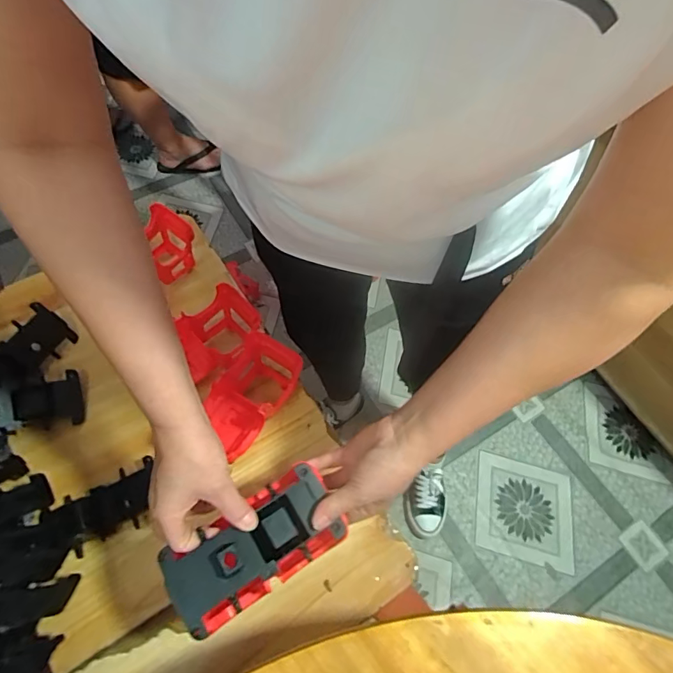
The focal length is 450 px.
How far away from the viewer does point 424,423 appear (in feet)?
1.173

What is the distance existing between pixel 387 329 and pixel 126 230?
1.039m

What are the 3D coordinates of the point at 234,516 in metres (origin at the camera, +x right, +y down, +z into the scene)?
(-0.086, 0.151, 0.375)

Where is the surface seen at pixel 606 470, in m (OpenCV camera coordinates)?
(0.700, 0.346, 1.154)

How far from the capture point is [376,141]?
18.1 cm

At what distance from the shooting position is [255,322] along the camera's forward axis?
1.935 feet

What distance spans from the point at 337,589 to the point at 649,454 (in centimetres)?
105.5

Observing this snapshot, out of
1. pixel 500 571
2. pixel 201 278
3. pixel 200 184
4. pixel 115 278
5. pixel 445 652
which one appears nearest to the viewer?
pixel 115 278

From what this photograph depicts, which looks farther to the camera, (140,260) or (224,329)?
(224,329)

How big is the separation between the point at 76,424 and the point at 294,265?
67.4cm

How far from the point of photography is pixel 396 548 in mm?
534

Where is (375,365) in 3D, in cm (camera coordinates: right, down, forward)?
(11.0, 8.3, 127.3)

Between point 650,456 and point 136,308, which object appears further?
point 650,456

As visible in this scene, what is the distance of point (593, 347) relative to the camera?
11.17 inches

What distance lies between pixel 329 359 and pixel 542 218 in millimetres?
756

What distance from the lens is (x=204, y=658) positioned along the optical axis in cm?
48.6

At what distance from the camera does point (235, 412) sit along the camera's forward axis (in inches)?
22.26

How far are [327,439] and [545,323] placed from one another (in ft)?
1.210

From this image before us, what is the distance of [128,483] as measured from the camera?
0.539 metres

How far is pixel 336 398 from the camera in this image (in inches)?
42.48

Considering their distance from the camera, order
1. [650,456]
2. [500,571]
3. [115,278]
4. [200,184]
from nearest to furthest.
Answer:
[115,278], [500,571], [650,456], [200,184]

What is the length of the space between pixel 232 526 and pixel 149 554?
0.697 ft
